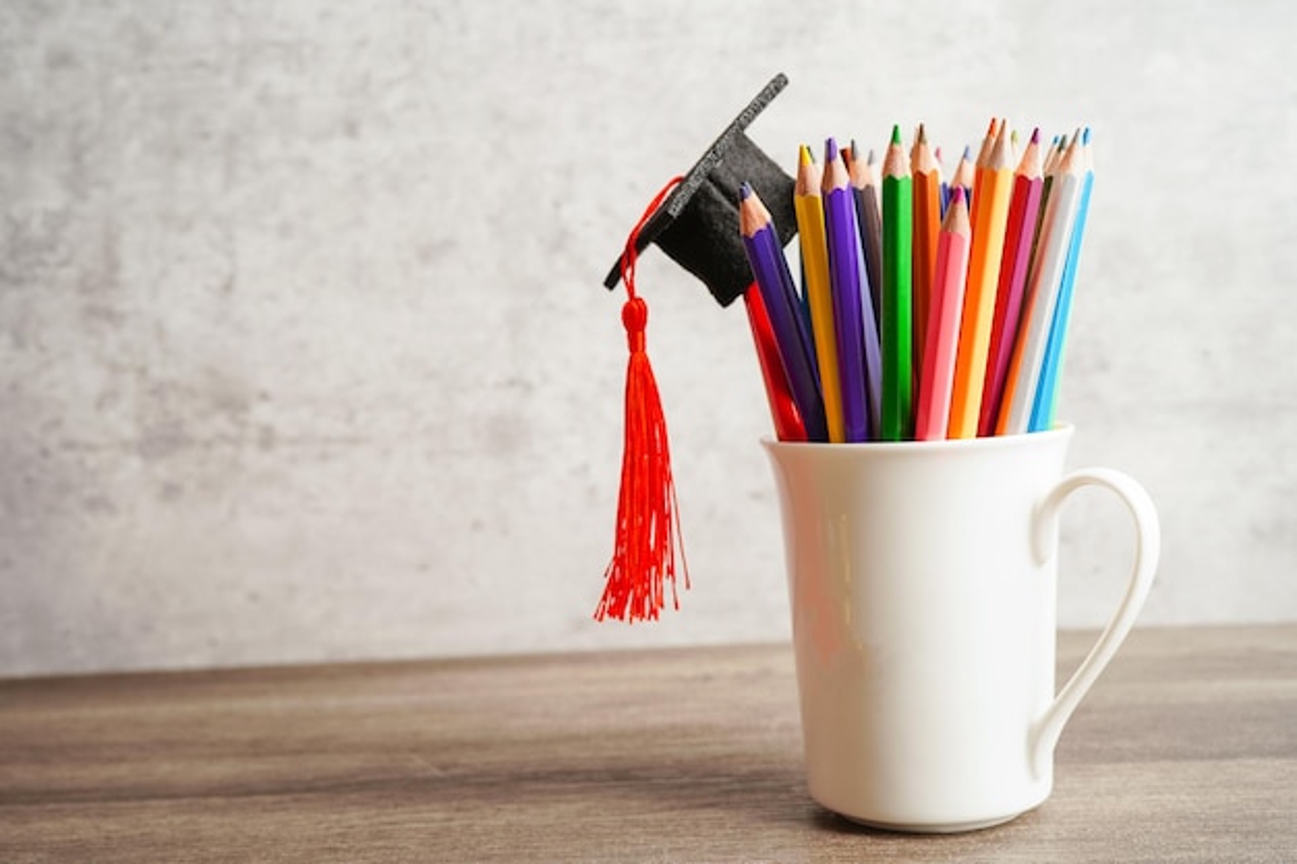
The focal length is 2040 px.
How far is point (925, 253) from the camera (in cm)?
53.8
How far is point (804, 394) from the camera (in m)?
0.550
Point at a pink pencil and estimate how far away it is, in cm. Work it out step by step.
Pixel: (1012, 280)
Endpoints: (985, 434), (1036, 129)
Span in the image = √((1036 - 985)² + (434 - 129)²) = 309 px
True span ≈ 8.2 cm
Depth = focal length × true span / span in the image = 2040 × 8.2 / 309 = 54.1 cm
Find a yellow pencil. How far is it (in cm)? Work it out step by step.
Pixel: (981, 289)
Endpoints: (960, 434), (1005, 123)
Span in the image = √((1005 - 960)² + (434 - 123)²) = 314 px
True span ≈ 8.2 cm
Depth = focal length × true span / span in the image = 2040 × 8.2 / 314 = 53.3 cm
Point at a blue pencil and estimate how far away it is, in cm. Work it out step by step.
Pixel: (1061, 311)
Endpoints: (1041, 429), (1088, 129)
Span in the image = √((1088 - 1041)² + (429 - 129)²) = 304 px
True span ≈ 8.2 cm
Depth = focal length × true span / span in the image = 2040 × 8.2 / 304 = 55.0 cm
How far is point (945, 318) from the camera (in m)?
0.524
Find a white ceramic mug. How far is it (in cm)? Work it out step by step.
Pixel: (937, 622)
Endpoints: (925, 829), (949, 444)
Span in the image = √((949 - 925)² + (829 - 444)²) = 386 px
True span ≈ 10.3 cm
Depth = focal length × true span / span in the image = 2040 × 10.3 / 386 = 54.4 cm
